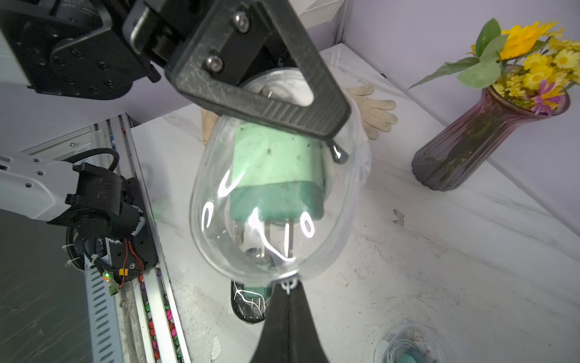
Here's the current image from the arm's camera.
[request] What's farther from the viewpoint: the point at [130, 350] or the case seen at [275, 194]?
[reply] point at [130, 350]
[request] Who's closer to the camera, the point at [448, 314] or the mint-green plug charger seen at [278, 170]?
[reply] mint-green plug charger seen at [278, 170]
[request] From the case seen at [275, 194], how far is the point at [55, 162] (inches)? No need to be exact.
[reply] 14
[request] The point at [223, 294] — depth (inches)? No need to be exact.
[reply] 14
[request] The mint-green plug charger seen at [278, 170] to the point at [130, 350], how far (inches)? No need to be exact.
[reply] 16
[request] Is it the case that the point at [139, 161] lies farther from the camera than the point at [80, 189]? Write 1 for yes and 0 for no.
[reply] 1
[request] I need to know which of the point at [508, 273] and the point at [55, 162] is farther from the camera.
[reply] point at [508, 273]
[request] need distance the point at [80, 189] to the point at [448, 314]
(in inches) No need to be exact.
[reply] 24
